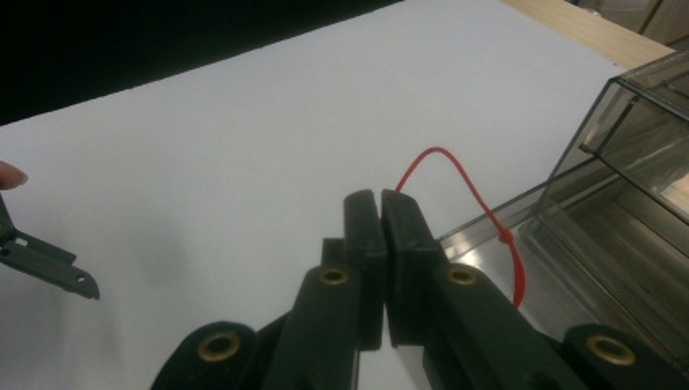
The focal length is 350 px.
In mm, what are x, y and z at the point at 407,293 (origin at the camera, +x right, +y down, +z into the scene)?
(13, 20, 73)

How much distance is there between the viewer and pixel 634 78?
12.0cm

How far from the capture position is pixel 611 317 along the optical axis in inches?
6.84

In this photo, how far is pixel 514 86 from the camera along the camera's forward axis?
28.3cm

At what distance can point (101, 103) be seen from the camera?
0.305 metres

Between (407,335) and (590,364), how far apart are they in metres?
0.034

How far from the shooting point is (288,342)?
52 millimetres

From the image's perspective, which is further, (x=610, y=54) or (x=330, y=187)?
(x=610, y=54)

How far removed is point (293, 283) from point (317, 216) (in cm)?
4.5

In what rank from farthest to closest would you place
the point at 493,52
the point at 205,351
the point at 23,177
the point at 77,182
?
the point at 493,52, the point at 77,182, the point at 23,177, the point at 205,351

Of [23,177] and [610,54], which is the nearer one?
[23,177]

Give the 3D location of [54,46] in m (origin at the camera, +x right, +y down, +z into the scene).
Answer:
(-0.266, -0.136, 0.322)

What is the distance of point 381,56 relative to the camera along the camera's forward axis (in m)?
0.320

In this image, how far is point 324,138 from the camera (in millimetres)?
261

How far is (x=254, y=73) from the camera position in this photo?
316 mm

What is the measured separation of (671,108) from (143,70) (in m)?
0.405

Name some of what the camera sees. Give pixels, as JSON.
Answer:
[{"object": "thin red cord", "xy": [506, 236]}]
